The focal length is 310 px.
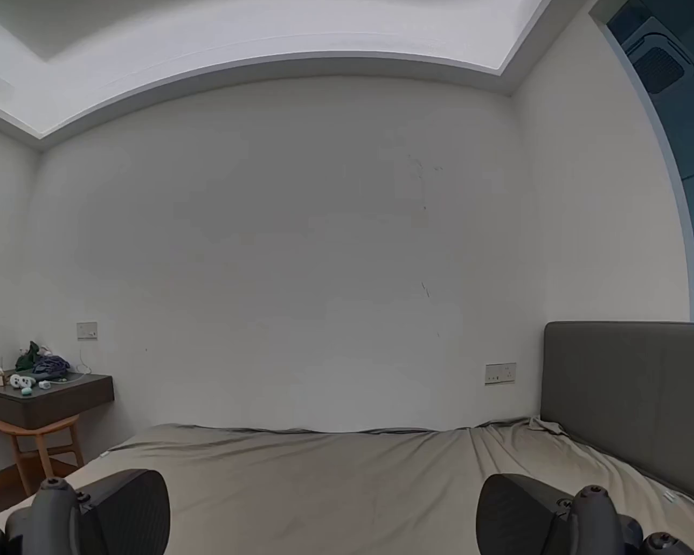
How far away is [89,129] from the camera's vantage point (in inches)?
56.36

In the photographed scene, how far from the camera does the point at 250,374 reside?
128.7cm

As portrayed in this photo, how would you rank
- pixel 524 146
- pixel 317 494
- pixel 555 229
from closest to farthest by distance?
1. pixel 317 494
2. pixel 555 229
3. pixel 524 146

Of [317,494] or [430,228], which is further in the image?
[430,228]

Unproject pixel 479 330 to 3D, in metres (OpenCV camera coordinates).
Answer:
(0.626, 0.228, 1.348)

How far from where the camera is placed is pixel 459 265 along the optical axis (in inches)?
54.53

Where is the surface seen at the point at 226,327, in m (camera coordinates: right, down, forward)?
(-0.550, 0.219, 1.312)

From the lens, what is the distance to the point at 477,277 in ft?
4.53

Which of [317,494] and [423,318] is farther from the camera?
[423,318]

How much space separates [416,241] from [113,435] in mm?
1911

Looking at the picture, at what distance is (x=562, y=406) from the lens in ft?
3.59

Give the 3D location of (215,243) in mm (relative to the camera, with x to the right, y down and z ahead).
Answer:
(-613, -178, 1364)

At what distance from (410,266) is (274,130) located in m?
0.96

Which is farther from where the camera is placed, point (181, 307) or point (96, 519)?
point (181, 307)

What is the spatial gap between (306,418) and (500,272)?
1.16 m

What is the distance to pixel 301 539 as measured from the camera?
20.33 inches

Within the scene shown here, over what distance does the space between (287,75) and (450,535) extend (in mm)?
2054

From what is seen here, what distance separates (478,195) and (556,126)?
586mm

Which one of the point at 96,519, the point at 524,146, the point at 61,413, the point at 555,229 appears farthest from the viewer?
the point at 524,146

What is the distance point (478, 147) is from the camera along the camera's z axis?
1.48 meters

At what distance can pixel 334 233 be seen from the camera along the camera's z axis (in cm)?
138.5

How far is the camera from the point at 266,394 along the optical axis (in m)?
1.28

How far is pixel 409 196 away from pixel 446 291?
1.552 feet
